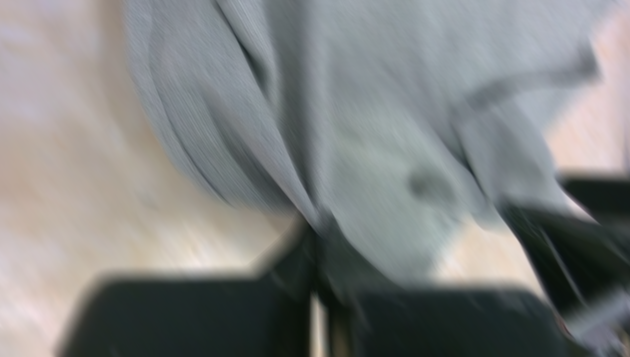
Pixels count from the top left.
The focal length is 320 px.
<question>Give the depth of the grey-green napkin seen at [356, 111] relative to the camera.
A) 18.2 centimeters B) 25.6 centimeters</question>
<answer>A)</answer>
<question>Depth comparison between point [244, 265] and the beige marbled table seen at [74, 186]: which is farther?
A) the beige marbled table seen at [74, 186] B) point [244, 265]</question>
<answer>B)</answer>
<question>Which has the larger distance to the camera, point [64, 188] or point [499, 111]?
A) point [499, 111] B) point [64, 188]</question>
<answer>A)</answer>
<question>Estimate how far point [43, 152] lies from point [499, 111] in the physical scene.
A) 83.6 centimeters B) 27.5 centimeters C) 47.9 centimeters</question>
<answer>B)</answer>
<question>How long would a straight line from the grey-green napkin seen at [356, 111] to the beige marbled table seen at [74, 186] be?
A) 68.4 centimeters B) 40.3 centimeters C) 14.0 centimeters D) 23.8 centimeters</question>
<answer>C)</answer>
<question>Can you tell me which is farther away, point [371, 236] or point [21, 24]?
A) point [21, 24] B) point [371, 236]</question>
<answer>B)</answer>
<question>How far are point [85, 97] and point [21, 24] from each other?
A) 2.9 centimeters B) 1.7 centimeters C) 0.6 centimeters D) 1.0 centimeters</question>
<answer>A)</answer>
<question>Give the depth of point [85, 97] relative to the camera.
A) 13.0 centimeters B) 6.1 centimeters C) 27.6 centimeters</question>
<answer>A)</answer>
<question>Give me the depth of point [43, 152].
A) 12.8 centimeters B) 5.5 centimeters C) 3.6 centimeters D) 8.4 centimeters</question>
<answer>A)</answer>
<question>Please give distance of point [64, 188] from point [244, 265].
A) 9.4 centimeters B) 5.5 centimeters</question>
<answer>A)</answer>
